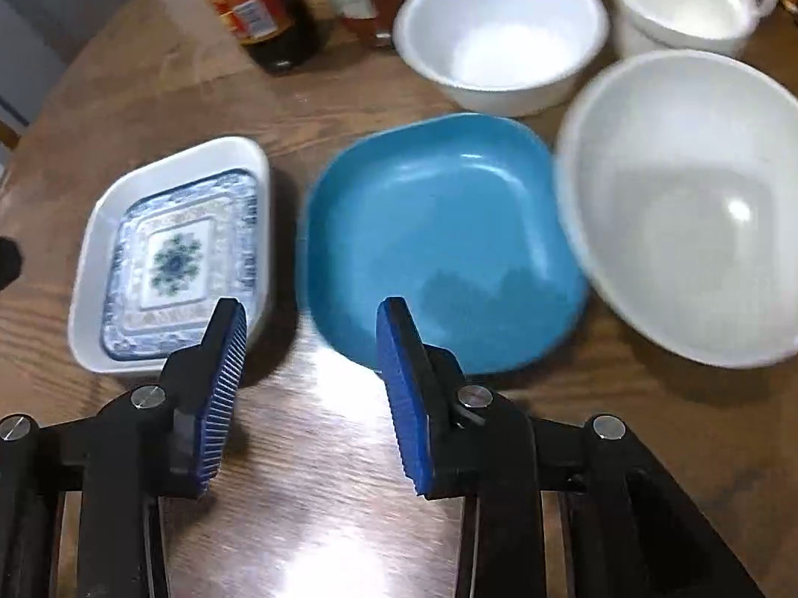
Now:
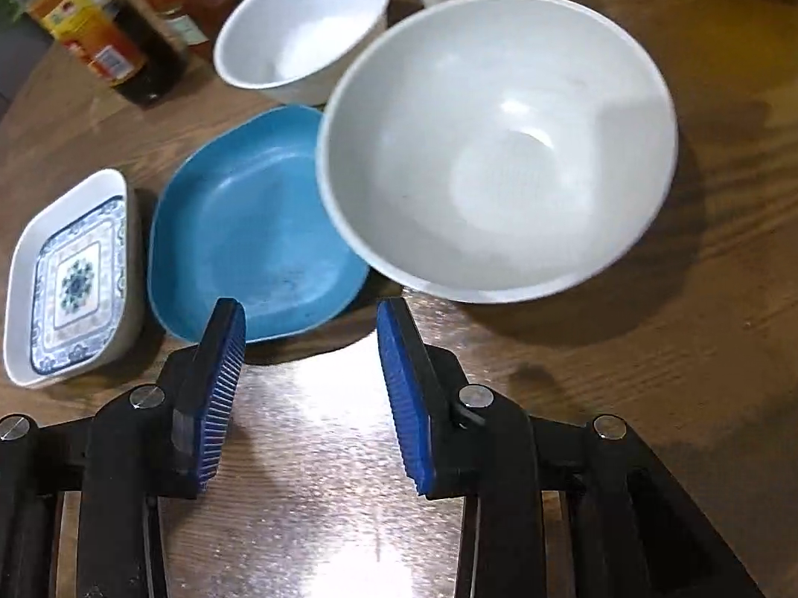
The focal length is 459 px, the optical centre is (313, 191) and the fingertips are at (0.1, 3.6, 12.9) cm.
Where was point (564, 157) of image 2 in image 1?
[746, 229]
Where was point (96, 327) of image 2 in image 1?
[202, 319]
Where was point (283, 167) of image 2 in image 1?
[462, 178]
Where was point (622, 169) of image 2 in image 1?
out of view
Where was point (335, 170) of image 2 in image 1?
[577, 201]
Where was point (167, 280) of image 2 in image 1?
[319, 281]
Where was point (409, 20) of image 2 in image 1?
[640, 58]
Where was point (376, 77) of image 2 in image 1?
[607, 108]
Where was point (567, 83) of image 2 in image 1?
[758, 159]
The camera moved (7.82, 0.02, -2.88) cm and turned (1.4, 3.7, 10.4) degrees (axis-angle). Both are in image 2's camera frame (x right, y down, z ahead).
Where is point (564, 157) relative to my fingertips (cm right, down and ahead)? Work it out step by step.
Match in image 1: (746, 229)
Lens distortion: too large to triangulate
Depth ≈ 18.7 cm
Right of the camera ≈ 11.5 cm
Down from the camera ≈ -1.6 cm
Offset = (right, down, depth) − fingertips = (11.5, -1.6, 18.7) − (0.1, 3.6, 12.9) = (11.4, -5.2, 5.8) cm
If I closed now, would that point be between the fingertips? no
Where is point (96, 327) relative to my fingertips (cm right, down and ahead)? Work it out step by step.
Match in image 1: (202, 319)
Lens distortion: too large to triangulate
Depth ≈ 26.5 cm
Right of the camera ≈ -14.1 cm
Down from the camera ≈ 8.8 cm
Offset = (right, down, depth) − fingertips = (-14.1, 8.8, 26.5) − (0.1, 3.6, 12.9) = (-14.2, 5.2, 13.6) cm
If I closed now, would that point be between the fingertips? no
